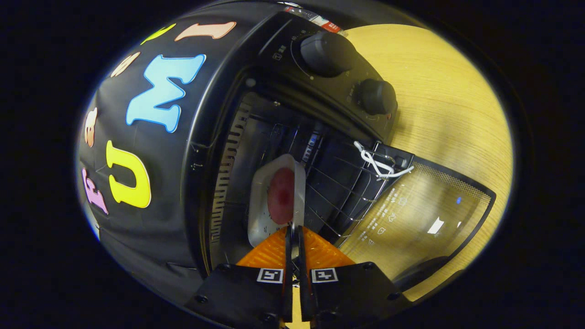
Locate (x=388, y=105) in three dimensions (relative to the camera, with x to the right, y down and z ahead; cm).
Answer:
(7.6, -6.1, 9.5)

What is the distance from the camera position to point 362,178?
145mm

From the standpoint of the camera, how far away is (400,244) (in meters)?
0.117

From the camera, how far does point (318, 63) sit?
62 mm

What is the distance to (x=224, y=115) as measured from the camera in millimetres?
65

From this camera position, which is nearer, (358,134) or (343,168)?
(358,134)

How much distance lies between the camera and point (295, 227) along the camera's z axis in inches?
5.18

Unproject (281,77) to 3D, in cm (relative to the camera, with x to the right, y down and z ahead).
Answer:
(-0.8, -5.7, 6.6)

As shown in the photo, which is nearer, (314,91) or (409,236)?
(314,91)

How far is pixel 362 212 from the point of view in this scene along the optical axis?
0.447 feet

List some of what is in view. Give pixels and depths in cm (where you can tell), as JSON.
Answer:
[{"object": "black toaster oven", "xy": [237, 82], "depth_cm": 5.8}, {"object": "white cord", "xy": [377, 166]}, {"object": "glass door", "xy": [429, 205]}, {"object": "white tray", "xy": [260, 201]}, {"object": "wooden counter", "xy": [448, 100]}]

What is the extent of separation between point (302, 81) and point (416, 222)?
17.9cm

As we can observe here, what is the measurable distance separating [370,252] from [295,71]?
218mm

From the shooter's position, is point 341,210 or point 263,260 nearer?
point 263,260

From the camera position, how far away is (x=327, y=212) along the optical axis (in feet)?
0.579

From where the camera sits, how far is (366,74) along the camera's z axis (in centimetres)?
8.8

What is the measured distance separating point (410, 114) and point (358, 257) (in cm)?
22.5

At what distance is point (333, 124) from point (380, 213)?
0.130 meters
